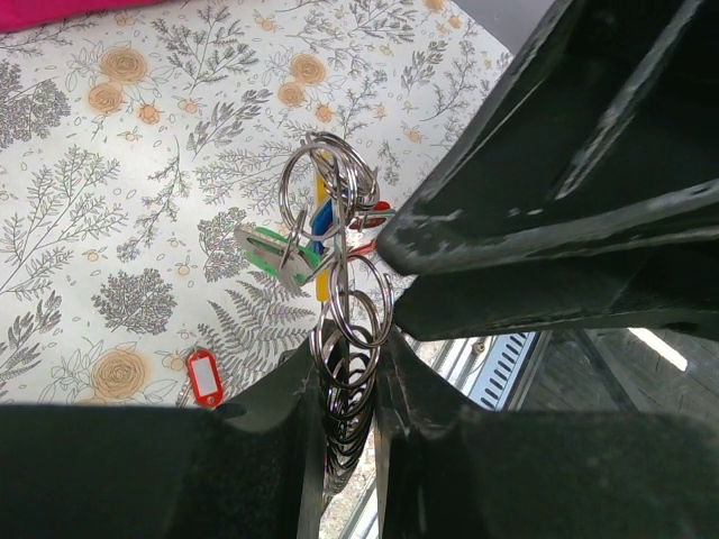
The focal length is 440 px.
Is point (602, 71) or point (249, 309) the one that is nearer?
point (602, 71)

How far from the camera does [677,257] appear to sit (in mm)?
114

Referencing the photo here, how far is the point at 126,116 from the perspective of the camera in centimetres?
40.0

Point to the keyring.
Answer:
[326, 219]

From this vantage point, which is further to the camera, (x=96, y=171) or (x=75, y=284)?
(x=96, y=171)

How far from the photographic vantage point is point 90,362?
1.120 ft

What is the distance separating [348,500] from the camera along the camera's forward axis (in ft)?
1.24

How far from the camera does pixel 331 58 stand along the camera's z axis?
19.45 inches

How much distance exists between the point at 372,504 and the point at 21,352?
30.9 cm

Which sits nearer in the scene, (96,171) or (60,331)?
(60,331)

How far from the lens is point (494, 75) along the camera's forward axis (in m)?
0.57

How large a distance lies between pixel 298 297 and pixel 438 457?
14.68 inches

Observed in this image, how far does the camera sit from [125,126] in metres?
0.40

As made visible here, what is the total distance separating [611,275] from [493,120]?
53 millimetres

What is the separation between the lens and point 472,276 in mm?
118

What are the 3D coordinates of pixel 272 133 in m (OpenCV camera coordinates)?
(-0.092, -0.145, 0.445)

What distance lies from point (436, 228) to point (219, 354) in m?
0.33

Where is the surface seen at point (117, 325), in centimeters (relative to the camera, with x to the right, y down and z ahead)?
(-20.0, 4.1, 35.4)
